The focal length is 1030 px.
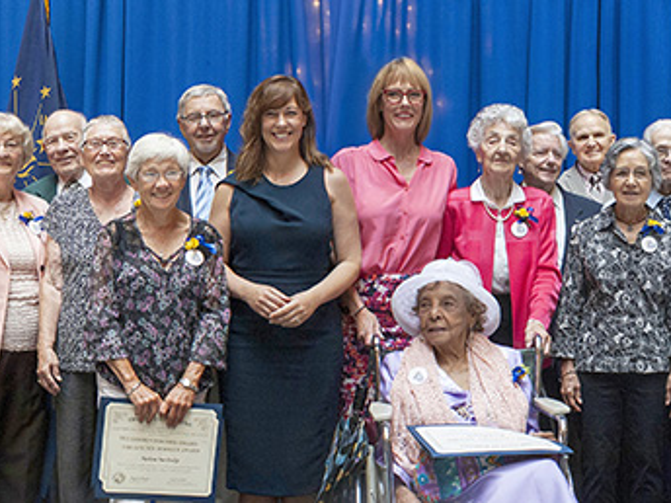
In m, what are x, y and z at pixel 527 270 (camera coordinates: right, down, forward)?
(0.69, 0.07, 3.68)

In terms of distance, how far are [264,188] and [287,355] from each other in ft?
1.80

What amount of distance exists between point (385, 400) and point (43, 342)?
3.80 feet

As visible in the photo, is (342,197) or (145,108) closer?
(342,197)

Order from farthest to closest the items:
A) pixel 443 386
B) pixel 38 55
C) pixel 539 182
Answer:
pixel 38 55 → pixel 539 182 → pixel 443 386

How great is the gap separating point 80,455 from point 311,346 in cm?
86

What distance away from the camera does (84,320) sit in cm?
327

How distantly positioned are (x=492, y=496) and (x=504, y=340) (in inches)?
34.8

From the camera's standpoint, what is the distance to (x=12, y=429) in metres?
3.60

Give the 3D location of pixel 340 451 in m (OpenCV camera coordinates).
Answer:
(0.02, 0.67, 3.45)

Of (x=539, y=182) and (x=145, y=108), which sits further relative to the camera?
(x=145, y=108)

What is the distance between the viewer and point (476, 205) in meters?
3.71

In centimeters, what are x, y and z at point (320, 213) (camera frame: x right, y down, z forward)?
(-5, -12, 331)

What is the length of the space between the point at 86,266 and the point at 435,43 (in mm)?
2810

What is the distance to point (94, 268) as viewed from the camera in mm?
3221

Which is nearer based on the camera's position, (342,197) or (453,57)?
(342,197)

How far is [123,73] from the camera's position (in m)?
5.58

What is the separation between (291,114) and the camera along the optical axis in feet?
10.9

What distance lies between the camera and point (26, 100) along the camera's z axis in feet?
17.1

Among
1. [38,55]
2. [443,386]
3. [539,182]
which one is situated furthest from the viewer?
[38,55]

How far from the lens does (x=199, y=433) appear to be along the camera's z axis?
10.4 feet

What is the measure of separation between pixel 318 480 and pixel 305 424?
199 millimetres

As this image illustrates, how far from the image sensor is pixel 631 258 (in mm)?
3508
